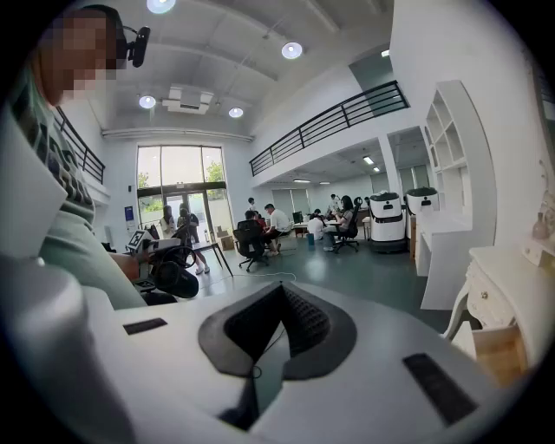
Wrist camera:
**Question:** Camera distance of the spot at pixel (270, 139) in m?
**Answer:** 4.82

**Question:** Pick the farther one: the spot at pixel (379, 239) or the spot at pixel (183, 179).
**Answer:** spot at pixel (183, 179)

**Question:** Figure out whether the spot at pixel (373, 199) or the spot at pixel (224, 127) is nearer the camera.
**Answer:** spot at pixel (373, 199)

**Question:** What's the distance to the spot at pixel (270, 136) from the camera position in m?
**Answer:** 4.79

